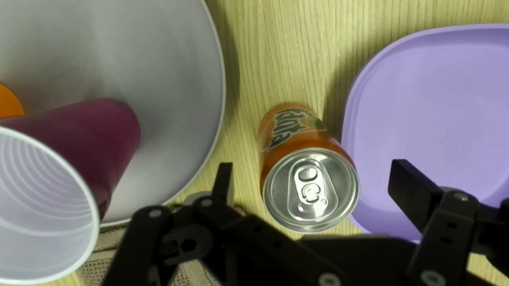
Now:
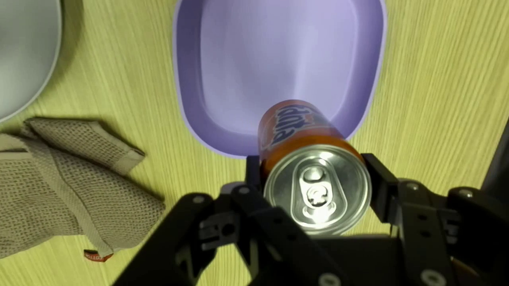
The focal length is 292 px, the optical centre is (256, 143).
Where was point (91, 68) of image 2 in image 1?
[238, 154]
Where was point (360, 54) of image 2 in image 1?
out of view
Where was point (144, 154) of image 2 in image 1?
hidden
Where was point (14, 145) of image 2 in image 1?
hidden
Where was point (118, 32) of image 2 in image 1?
hidden
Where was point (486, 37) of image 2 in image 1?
out of view
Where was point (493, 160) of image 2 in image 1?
out of view
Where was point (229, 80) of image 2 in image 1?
[380, 157]
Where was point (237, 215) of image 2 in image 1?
on the gripper
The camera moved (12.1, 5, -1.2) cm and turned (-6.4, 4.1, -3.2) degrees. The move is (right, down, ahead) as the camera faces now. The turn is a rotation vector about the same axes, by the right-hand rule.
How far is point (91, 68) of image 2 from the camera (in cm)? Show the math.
Same point in image 1: (238, 154)
Lens distortion: small
With the camera's turn undone = (238, 154) rotated by (6.4, -4.1, 3.2) degrees = (217, 120)
Disparity in x = 217 - 91 = 126 px
Pixels from centre = 217 - 256 = -39 px
Depth = (focal length * move right - pixels from centre * move ahead) / disparity = (292 * 12.1 - (-39) * (-1.2)) / 126 = (3533.2 - 46.8) / 126 = 3486.4 / 126 = 27.7 cm
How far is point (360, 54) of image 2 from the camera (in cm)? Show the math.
Same point in image 1: out of view, so can't triangulate
Depth by eye ~ 28.0 cm
